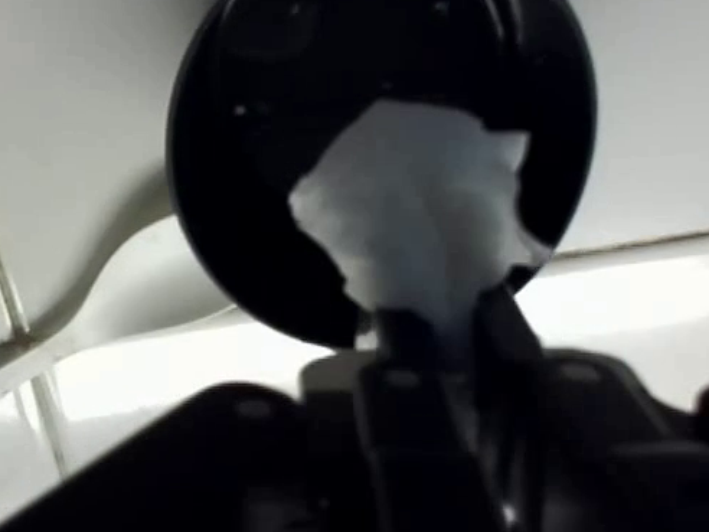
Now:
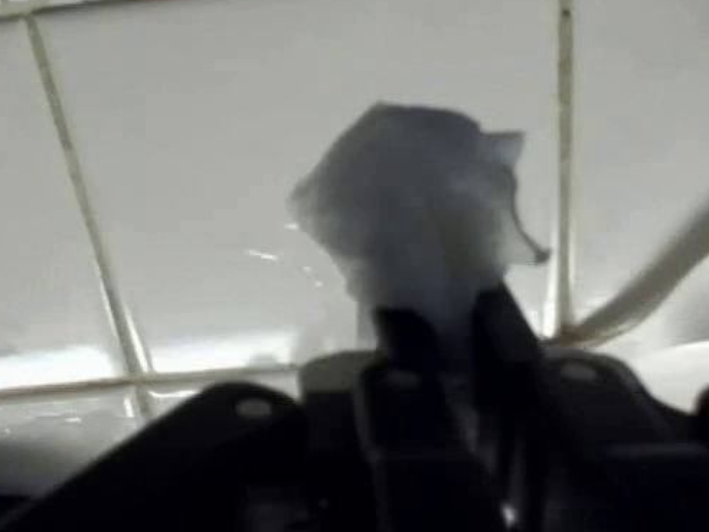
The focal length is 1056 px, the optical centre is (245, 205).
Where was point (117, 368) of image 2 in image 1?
out of view
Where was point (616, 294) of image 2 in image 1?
[54, 295]
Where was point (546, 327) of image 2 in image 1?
[5, 329]
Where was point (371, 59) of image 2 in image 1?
out of view
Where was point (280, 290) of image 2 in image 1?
out of view
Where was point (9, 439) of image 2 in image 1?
out of view
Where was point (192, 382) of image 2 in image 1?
out of view
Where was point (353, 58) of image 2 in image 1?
out of view
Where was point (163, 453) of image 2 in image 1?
on the gripper
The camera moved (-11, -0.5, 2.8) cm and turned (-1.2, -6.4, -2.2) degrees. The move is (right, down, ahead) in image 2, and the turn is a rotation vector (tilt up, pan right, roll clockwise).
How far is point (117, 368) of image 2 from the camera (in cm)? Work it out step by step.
Match in image 1: out of view, so can't triangulate
Estimated depth ≈ 27.7 cm
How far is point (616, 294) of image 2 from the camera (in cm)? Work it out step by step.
Match in image 1: (54, 295)
Lens distortion: small
Corrected for the turn = (54, 295) rotated by (1.2, 6.4, 2.2) degrees = (171, 267)
Disparity in x = 171 - 616 = -445 px
Pixels from centre = 171 - 245 = -74 px
Depth = (focal length × move right - pixels from centre × move ahead) / disparity = (1056 × (-11) - (-74) × 2.8) / (-445) = (-11616 - (-207.2)) / (-445) = -11408.8 / (-445) = 25.6 cm
